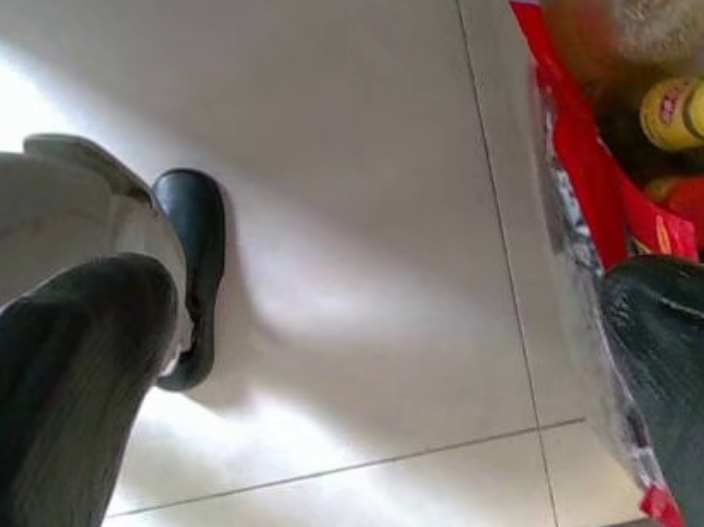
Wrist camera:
Estimate the distance between the camera and the tiled floor at (338, 69). Answer in centimetres. Round it.
61

Please give distance of point (72, 52) from the tiled floor at (338, 69). Answer in centimetres. Round it.
24

Tell me the depth offset from point (679, 81) to point (458, 387). Answer in centimetres. Round it.
31

Quick one: depth of point (101, 455)? Answer in centimetres. Round it.
8

